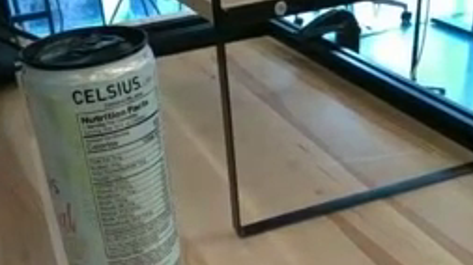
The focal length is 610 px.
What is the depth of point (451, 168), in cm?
44.0
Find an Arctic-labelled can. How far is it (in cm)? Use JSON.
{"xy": [90, 77], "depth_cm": 23.7}
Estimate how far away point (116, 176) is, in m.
0.260
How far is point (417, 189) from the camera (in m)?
0.424
